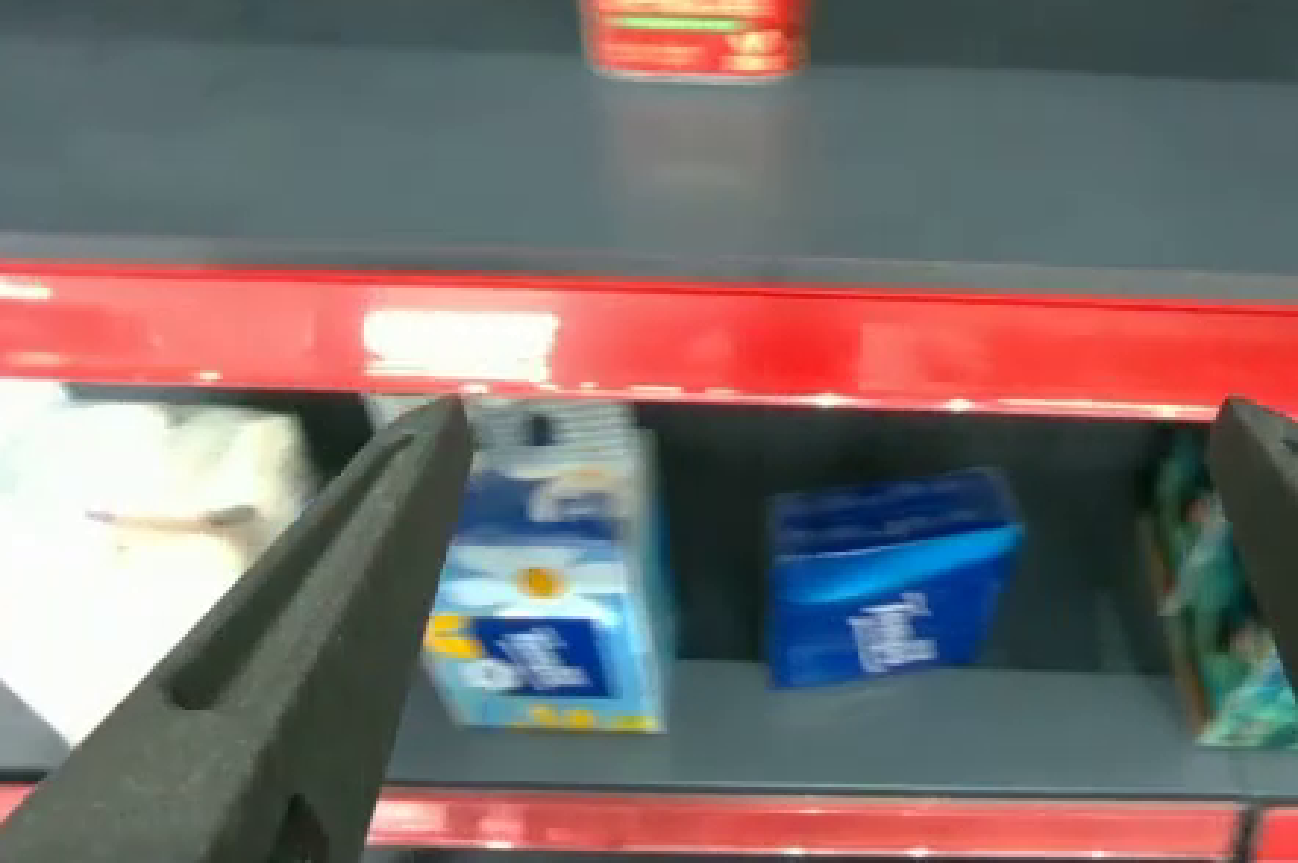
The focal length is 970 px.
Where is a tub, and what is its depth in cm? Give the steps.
Position in the image: (700, 4)
Endpoints: (579, 8), (803, 8)
Span in the image = 803 - 579 = 224 px
Real span ≈ 8.5 cm
Distance = focal length * real span / span in the image = 970 * 8.5 / 224 = 36.8 cm
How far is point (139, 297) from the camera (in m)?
0.312
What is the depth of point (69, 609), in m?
0.538
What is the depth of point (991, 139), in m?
0.363
